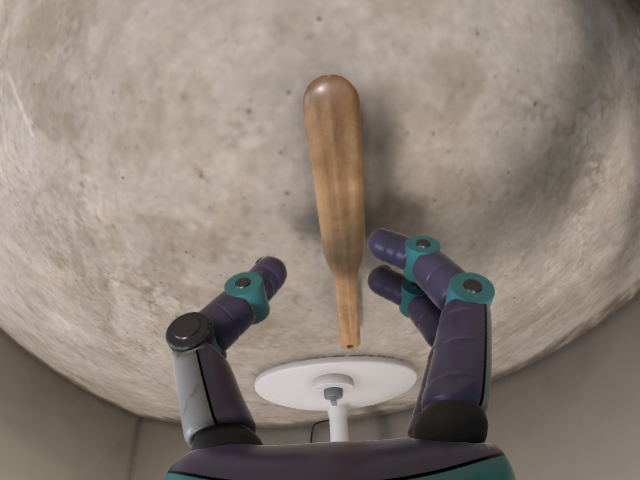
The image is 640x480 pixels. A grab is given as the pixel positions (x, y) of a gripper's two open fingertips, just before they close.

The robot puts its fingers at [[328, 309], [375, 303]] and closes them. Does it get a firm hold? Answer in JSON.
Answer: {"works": false, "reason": "off_balance"}

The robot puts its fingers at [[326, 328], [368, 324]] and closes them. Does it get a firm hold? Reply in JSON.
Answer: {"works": false, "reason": "off_balance"}

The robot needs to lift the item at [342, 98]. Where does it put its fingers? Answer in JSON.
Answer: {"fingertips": [[311, 245], [371, 239]]}

